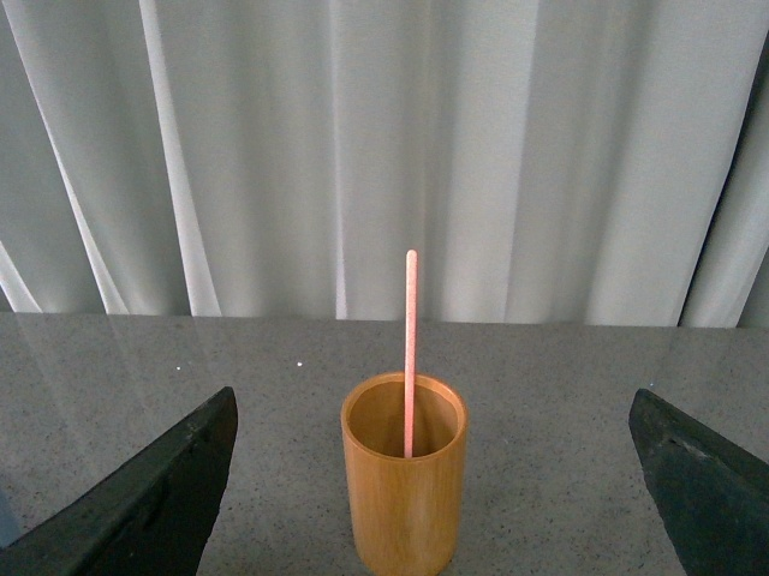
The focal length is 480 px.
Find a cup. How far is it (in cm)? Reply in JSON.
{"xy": [404, 498], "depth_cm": 29.6}
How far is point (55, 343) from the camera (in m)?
0.610
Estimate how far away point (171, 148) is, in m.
0.525
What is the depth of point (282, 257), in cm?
65.0
